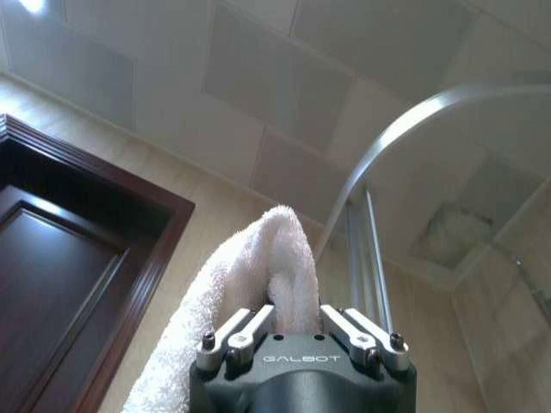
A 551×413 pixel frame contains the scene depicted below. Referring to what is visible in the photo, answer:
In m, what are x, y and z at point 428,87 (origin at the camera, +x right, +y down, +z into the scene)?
(0.559, -0.347, 1.041)

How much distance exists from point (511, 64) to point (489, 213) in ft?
1.590

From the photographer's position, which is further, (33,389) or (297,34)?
(297,34)

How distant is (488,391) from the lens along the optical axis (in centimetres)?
114.5

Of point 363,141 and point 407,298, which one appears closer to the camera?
point 363,141

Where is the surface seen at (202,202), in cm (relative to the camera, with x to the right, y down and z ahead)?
(-34.4, -2.9, 127.0)

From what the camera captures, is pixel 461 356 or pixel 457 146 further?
pixel 461 356

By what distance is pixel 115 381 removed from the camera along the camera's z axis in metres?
0.755

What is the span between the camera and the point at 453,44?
96.8cm

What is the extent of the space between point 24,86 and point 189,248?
3.302 ft

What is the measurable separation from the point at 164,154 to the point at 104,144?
253mm

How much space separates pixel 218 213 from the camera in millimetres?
1265

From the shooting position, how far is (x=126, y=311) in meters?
0.877

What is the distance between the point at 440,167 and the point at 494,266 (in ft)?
1.497

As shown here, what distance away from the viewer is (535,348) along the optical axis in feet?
3.360

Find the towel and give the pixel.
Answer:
(271, 259)

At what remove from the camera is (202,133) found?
4.203 feet

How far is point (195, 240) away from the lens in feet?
3.731
